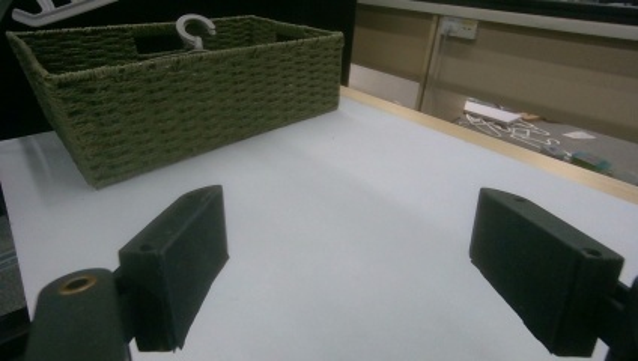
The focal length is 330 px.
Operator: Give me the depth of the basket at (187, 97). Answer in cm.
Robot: 37.3cm
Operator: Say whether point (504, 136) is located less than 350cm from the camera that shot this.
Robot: yes
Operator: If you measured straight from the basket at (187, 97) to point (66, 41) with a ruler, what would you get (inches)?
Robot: 10.3in
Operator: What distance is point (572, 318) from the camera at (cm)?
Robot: 7.0cm
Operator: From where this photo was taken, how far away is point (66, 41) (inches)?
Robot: 18.6in
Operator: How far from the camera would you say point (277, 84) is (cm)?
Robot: 45.5cm
